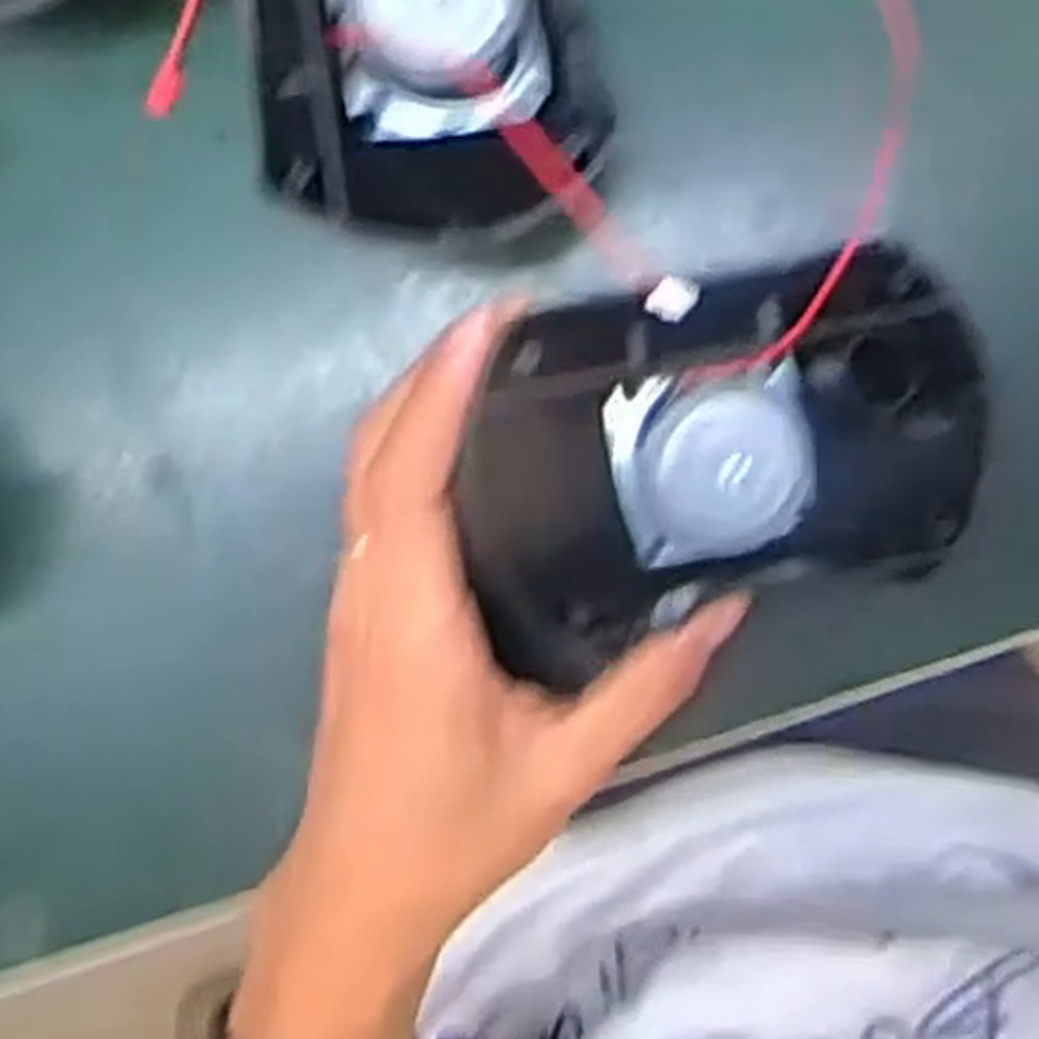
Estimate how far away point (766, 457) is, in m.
0.335
